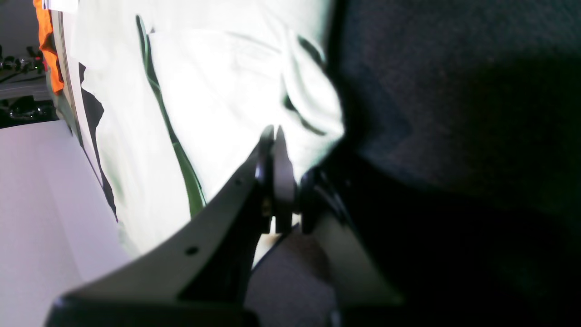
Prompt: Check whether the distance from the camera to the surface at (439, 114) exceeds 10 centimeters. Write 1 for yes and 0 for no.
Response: 0

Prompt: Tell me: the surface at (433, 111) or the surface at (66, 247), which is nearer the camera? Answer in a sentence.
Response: Pretty sure it's the surface at (433, 111).

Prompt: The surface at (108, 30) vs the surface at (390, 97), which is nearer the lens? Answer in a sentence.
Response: The surface at (390, 97) is closest.

